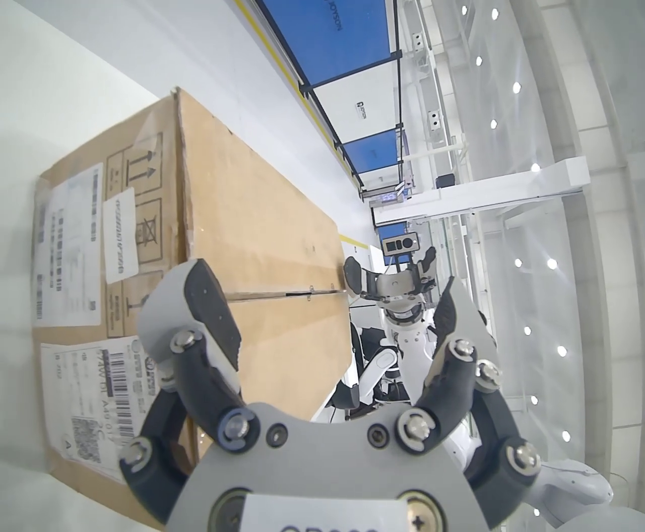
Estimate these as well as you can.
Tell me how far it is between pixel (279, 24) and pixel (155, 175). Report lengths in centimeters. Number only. 267.6
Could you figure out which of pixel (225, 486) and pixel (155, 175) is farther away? pixel (155, 175)
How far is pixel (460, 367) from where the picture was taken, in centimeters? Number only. 7.2
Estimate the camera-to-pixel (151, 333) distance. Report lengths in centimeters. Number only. 8.0
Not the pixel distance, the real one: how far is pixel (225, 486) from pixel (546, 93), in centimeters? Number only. 655.6
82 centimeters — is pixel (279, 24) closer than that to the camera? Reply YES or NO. NO.
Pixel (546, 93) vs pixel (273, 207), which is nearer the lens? pixel (273, 207)
